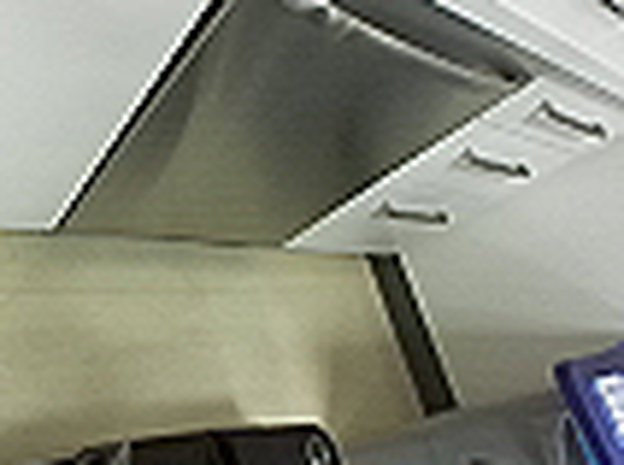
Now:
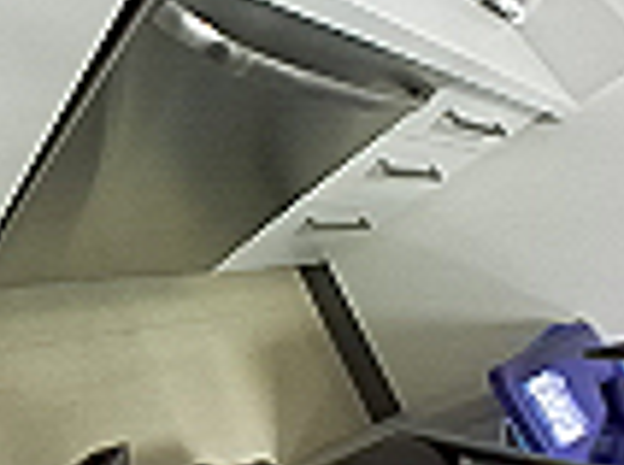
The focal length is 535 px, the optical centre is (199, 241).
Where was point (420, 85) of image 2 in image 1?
[516, 71]
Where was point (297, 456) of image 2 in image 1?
[343, 435]
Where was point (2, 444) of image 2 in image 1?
[75, 374]
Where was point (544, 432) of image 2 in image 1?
[608, 431]
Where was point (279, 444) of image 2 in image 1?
[329, 420]
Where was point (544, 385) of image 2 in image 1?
[614, 385]
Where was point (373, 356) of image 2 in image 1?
[436, 353]
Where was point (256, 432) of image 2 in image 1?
[307, 407]
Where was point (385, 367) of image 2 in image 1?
[447, 366]
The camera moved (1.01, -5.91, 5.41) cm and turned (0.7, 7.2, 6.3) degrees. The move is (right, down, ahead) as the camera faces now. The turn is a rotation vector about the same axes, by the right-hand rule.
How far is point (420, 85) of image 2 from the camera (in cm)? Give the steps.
In image 1: (516, 71)
Lens distortion: small
With the camera's turn undone = (516, 71) rotated by (-0.7, -7.2, -6.3) degrees = (412, 60)
Parallax in y = 60 - 85 = -25 px
Pixels from centre = 60 - 241 = -181 px
Depth = (focal length * move down - pixels from centre * move ahead) / parallax = (535 * (-5.91) - (-181) * 5.41) / (-25) = (-3161.85 - (-979.21)) / (-25) = -2182.64 / (-25) = 87.3 cm
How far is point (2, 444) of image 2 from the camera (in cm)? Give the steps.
In image 1: (75, 374)
Lens distortion: small
With the camera's turn undone = (75, 374) rotated by (-0.7, -7.2, -6.3) degrees = (18, 403)
Parallax in y = 403 - 444 = -41 px
Pixels from centre = 403 - 241 = 162 px
Depth = (focal length * move down - pixels from centre * move ahead) / parallax = (535 * (-5.91) - 162 * 5.41) / (-41) = (-3161.85 - 876.42) / (-41) = -4038.27 / (-41) = 98.5 cm
